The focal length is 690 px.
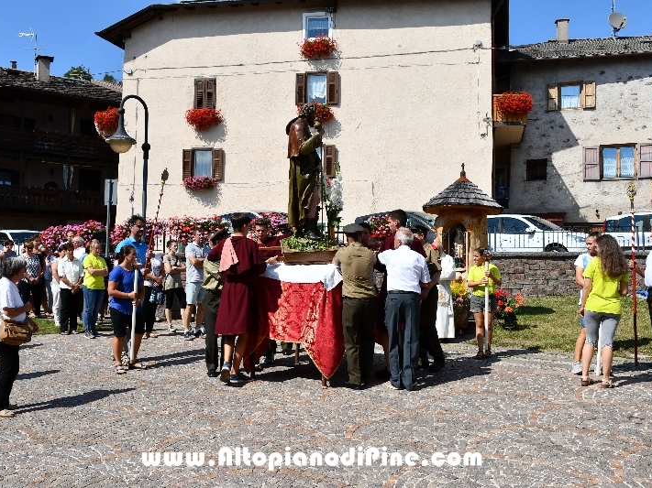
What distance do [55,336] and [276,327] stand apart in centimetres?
593

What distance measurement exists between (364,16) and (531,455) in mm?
23524

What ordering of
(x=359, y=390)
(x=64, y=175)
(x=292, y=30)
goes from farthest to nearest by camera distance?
(x=64, y=175), (x=292, y=30), (x=359, y=390)

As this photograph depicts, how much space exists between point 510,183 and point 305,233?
2345 centimetres

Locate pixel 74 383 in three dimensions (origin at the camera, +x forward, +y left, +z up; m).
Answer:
(8.18, 3.00, -1.66)

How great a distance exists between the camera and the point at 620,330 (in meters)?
12.3

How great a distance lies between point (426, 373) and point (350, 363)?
4.52 ft

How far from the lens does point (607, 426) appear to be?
624cm

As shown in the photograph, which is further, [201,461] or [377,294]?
[377,294]

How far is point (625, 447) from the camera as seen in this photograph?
18.4 feet

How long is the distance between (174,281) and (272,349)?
13.6 feet

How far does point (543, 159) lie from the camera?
30312 mm

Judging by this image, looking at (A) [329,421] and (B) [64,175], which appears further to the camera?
(B) [64,175]

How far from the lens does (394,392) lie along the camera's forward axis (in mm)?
7721

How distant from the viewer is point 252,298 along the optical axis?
838 centimetres

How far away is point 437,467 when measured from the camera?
5163mm

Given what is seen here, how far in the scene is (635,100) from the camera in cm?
2937

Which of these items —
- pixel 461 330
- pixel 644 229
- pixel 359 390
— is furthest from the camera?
pixel 644 229

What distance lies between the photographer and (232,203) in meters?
27.2

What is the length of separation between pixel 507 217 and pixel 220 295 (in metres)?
15.1

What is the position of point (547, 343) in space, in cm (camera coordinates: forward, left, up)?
(1122, -357, -161)

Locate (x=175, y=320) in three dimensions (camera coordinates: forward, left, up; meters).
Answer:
(15.08, 3.30, -1.69)

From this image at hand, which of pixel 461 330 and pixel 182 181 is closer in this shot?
pixel 461 330
